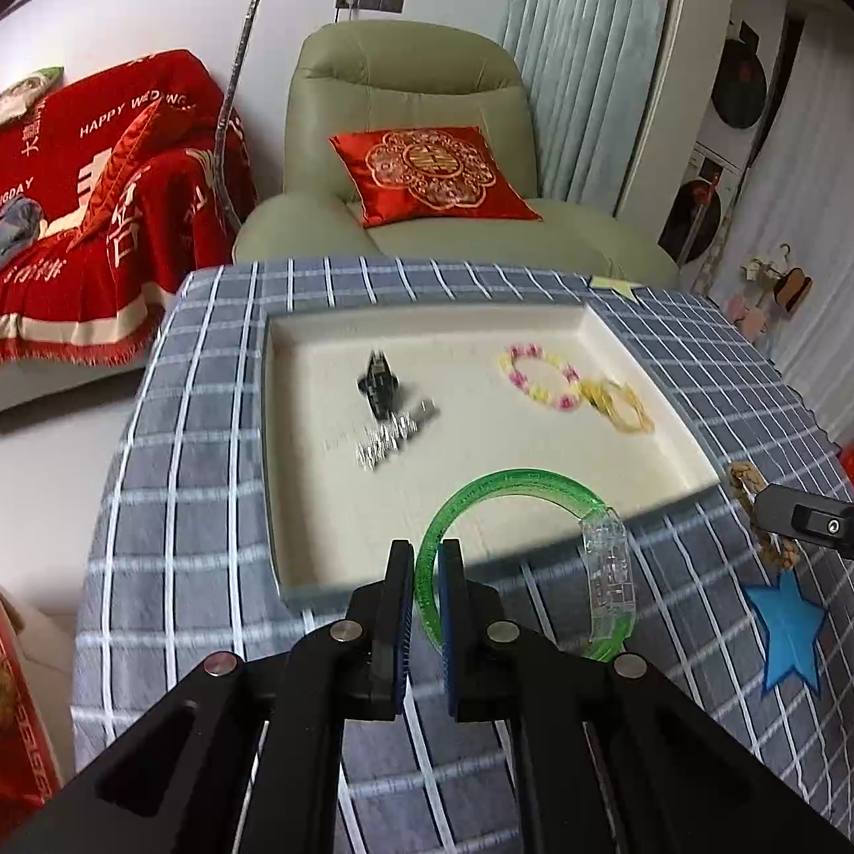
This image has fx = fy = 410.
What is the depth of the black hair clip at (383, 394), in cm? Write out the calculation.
Physical size: about 3.8 cm
Edges: (367, 365), (395, 414)
Apparent size = sqrt((395 - 367)^2 + (414 - 365)^2) = 56 px
Depth = focal length * physical size / apparent size = 410 * 3.8 / 56 = 27.8 cm
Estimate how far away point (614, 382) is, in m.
0.335
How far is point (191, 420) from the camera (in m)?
0.245
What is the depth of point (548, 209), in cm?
92.5
